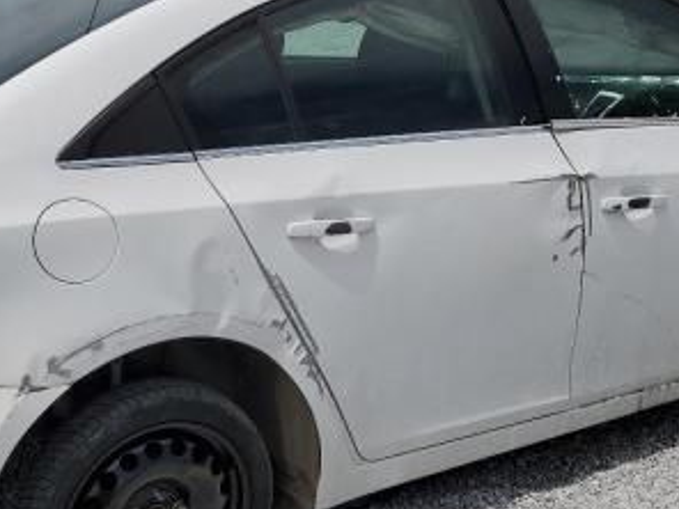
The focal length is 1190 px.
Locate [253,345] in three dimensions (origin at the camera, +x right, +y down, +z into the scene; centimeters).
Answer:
(-18, 19, 251)

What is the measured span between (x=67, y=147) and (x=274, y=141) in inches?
18.7

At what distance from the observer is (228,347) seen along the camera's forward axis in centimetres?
257

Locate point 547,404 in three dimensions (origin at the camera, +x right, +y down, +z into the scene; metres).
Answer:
(0.53, 0.38, 3.06)

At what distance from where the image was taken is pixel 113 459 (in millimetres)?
2428

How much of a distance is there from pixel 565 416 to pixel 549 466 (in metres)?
0.33

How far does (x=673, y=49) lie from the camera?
3.43 metres

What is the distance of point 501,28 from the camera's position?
302cm

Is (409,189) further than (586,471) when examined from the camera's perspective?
No

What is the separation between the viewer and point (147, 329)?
2.35 m

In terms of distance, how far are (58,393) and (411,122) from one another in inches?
42.2

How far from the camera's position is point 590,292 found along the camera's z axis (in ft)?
9.90

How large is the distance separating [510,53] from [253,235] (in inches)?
36.7

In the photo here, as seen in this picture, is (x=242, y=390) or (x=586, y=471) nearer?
(x=242, y=390)

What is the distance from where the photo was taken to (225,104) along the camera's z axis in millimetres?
2585

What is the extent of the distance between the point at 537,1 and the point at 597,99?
0.31 metres

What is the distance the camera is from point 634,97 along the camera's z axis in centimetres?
327

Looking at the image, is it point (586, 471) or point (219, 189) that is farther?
point (586, 471)

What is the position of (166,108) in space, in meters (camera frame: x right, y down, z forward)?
(-0.37, -0.31, 2.50)

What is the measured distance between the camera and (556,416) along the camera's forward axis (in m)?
3.11

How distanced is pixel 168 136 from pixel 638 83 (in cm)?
147
